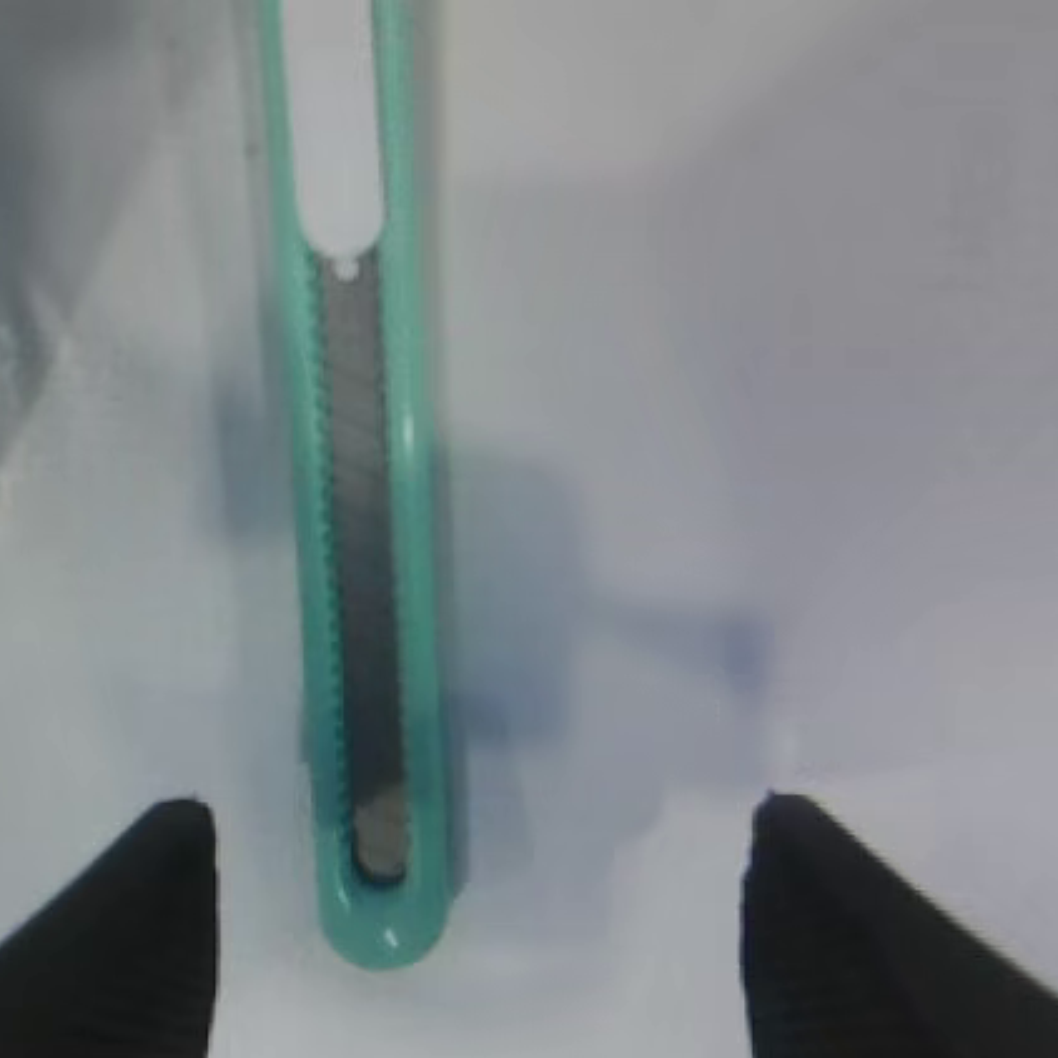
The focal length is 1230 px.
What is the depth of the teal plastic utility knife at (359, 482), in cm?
13.7
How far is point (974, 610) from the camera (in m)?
0.141
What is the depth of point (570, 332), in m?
0.139
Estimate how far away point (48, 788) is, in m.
0.150
